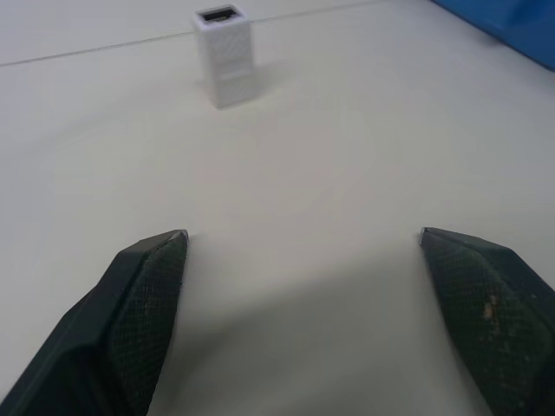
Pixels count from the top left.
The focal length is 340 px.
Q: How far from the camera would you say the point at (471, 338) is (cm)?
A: Approximately 7.2 cm
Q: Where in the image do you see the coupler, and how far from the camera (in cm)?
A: (225, 53), 12.9 cm
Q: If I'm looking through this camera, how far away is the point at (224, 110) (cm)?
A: Approximately 14.6 cm
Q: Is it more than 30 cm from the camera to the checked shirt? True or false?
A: Not found
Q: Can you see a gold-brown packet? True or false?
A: False
